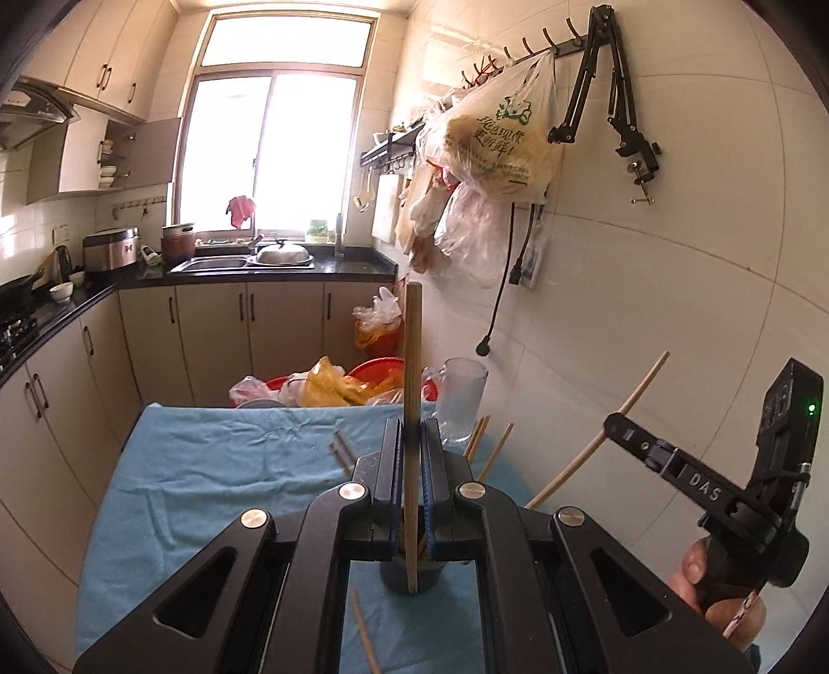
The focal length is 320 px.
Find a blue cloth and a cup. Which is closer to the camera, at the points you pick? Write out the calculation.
Blue cloth: at (191, 469), depth: about 39.3 cm
Cup: at (461, 377), depth: about 53.0 cm
Compare the depths: 39.3 < 53.0
Answer: blue cloth
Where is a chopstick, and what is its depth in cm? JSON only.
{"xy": [600, 438], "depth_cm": 19.0}
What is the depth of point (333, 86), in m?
1.49
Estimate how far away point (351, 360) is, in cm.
160.5
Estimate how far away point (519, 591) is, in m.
0.05
